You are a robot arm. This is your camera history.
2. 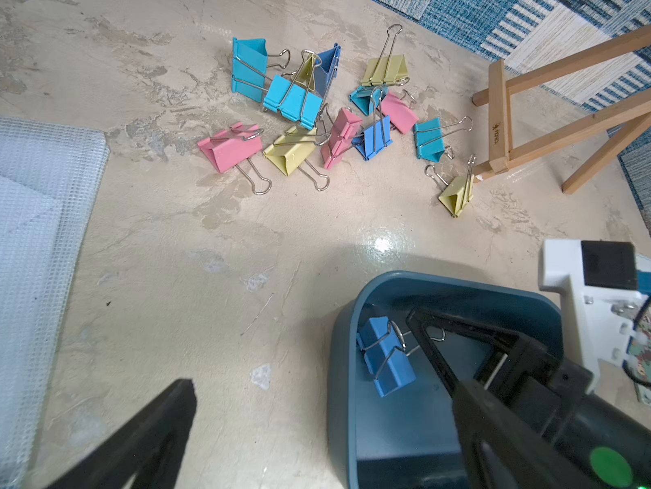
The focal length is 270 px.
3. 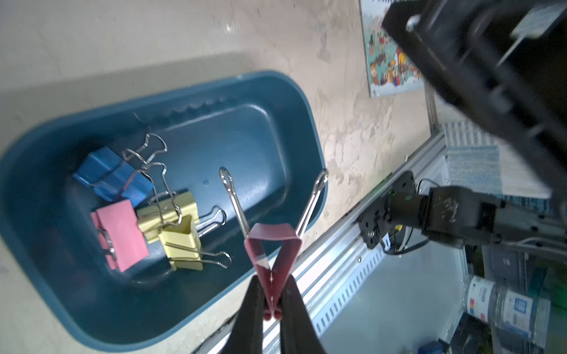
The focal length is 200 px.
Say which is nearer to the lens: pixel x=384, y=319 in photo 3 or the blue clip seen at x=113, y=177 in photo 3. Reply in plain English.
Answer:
The blue clip seen at x=113, y=177 in photo 3, it seems.
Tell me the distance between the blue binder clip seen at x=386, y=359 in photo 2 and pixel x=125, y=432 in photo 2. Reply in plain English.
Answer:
Close to 185 millimetres.
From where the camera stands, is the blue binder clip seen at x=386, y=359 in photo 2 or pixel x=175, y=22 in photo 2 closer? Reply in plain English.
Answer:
I'd say the blue binder clip seen at x=386, y=359 in photo 2.
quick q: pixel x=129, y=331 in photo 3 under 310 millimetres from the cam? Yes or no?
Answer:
yes
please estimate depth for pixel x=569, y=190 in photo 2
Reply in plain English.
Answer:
The camera is 451 millimetres from pixel x=569, y=190 in photo 2.
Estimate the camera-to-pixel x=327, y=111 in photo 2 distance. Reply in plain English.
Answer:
321 millimetres from the camera.
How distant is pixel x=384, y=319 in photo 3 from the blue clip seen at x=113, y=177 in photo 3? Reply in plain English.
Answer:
They're about 514 millimetres apart.
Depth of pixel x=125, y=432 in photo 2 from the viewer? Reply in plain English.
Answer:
72 millimetres or so.
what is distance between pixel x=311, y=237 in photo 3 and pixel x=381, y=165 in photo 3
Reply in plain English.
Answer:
Roughly 213 millimetres.
